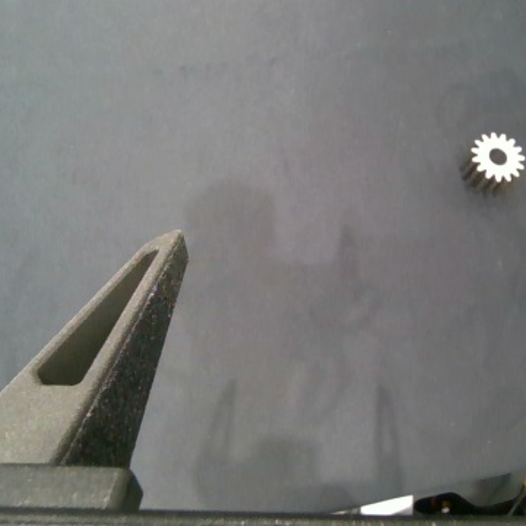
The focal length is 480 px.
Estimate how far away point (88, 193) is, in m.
0.35
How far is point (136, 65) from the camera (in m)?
0.39
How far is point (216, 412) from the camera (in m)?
0.31
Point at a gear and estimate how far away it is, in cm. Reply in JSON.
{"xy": [494, 165], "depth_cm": 36.2}
